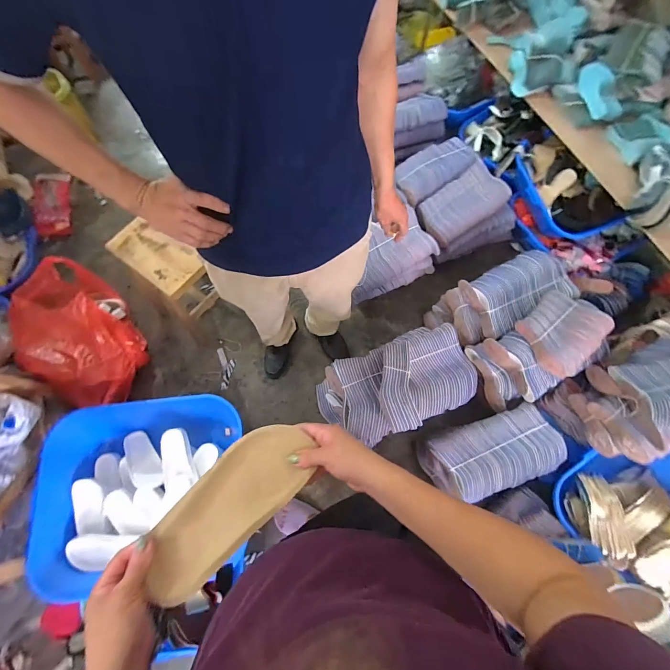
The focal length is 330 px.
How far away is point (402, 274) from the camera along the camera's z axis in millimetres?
1338

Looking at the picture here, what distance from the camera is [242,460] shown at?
1.424 feet

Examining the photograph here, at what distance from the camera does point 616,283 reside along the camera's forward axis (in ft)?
4.999

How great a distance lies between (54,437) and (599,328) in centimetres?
174.9

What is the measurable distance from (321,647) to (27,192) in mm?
2337

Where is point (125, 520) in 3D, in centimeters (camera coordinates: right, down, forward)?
(-65.2, 57.8, 101.3)

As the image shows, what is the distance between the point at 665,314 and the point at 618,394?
62.5 cm

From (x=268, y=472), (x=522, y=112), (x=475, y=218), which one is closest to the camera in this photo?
(x=268, y=472)

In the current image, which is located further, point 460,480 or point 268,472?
point 460,480

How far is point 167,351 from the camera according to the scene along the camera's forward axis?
150.7 cm

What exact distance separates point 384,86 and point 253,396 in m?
1.187

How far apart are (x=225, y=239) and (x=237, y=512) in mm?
439

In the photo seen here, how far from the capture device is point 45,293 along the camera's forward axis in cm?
126.4

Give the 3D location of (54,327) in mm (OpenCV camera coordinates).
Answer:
(-1061, -28, 1232)

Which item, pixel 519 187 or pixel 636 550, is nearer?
pixel 636 550

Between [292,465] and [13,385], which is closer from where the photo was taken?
[292,465]

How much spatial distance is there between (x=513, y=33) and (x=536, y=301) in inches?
50.23

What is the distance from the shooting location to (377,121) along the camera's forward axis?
1.910 ft

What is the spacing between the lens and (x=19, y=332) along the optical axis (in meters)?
1.182

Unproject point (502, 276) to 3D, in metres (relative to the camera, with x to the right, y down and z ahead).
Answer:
(0.629, -0.221, 1.226)

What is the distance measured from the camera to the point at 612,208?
1.318 meters

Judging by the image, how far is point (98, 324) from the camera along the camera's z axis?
130.6 cm

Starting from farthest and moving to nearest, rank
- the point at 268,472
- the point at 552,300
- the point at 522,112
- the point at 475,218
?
1. the point at 522,112
2. the point at 475,218
3. the point at 552,300
4. the point at 268,472
